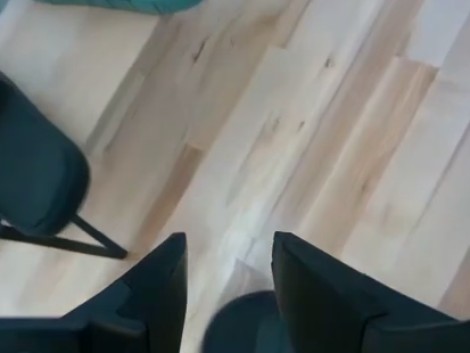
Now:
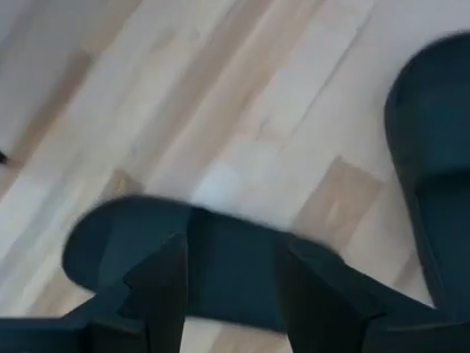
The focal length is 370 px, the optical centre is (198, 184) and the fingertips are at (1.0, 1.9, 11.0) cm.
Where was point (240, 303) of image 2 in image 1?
out of view
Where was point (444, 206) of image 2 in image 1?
out of view
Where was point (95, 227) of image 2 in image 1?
[232, 326]
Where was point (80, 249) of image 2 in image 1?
[218, 351]
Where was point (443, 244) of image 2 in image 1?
out of view
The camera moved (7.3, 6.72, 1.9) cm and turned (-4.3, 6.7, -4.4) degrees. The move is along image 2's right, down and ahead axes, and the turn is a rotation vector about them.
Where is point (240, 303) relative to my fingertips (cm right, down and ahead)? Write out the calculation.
Match in image 1: out of view, so can't triangulate
Depth ≈ 28.4 cm
Right of the camera = (x − centre x) × depth ÷ focal length = (240 − 198) × 28.4 ÷ 370 = 3.2 cm
Down from the camera = (y − centre y) × depth ÷ focal length = (303 − 184) × 28.4 ÷ 370 = 9.1 cm
Offset = (right, down, depth) − fingertips = (3.2, 9.1, 28.4) − (1.0, 1.9, 11.0) = (2.2, 7.2, 17.4) cm
Between the fingers? no
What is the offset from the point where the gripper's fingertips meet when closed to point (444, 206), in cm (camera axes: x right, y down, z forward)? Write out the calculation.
Match in image 1: out of view, so can't triangulate
Depth ≈ 26.9 cm
Right of the camera ≈ 18.1 cm
Down from the camera ≈ 1.6 cm
Offset = (right, down, depth) − fingertips = (18.1, 1.6, 26.9) − (1.0, 1.9, 11.0) = (17.1, -0.3, 15.9) cm
Between the fingers? no
